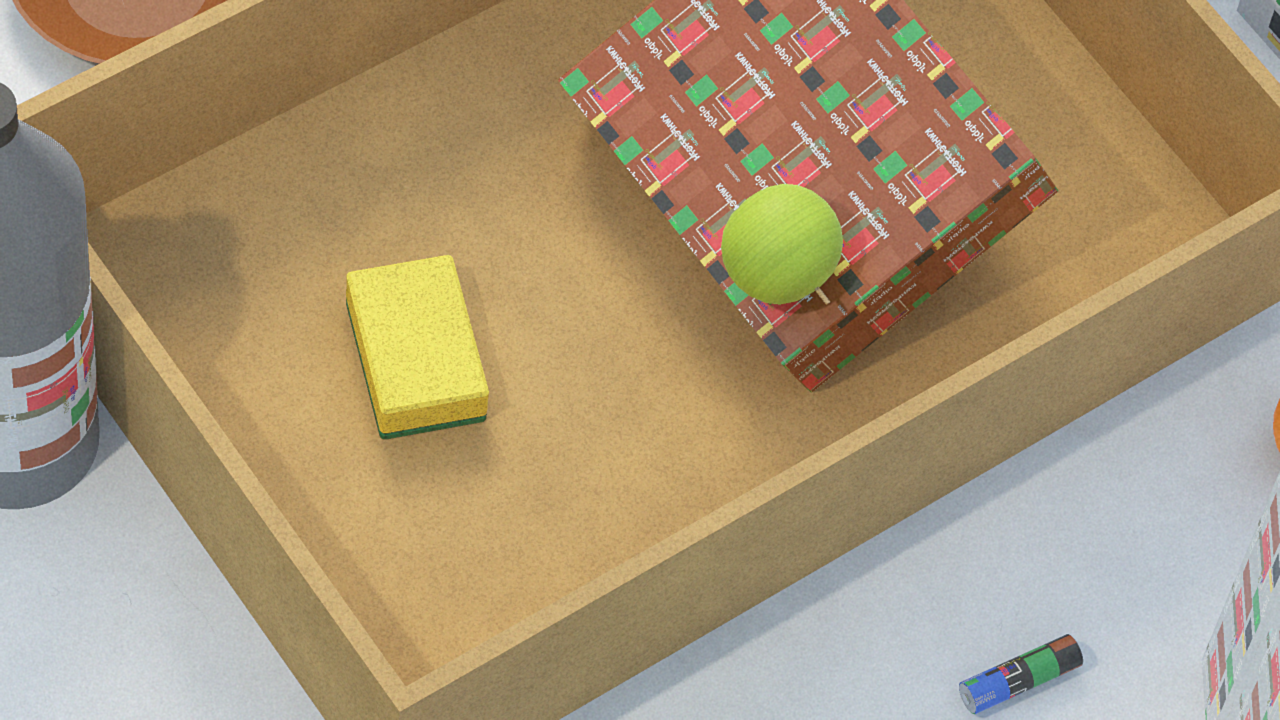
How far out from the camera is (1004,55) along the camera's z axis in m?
2.459

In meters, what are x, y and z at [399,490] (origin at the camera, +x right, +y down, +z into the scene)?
(-0.127, 0.069, 2.285)

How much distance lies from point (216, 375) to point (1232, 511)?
0.548m

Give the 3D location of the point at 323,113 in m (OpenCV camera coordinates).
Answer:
(-0.175, -0.137, 2.404)

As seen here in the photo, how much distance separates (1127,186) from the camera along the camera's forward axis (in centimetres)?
242.0

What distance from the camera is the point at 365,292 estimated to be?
2.311 meters

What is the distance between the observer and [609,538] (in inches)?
89.77

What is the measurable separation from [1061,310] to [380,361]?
1.242 ft

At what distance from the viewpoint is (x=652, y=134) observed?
233.8 cm

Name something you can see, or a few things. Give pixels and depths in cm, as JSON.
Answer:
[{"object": "battery", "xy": [1021, 674], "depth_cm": 224.1}, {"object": "box", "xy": [821, 131], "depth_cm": 230.9}]

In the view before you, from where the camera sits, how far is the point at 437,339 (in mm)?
2299

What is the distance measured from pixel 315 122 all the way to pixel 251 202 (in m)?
0.063

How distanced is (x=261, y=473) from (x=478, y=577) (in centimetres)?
12.9

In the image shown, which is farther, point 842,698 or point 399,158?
point 399,158

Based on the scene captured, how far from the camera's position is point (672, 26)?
92.57 inches

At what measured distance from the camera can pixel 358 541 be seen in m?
2.268
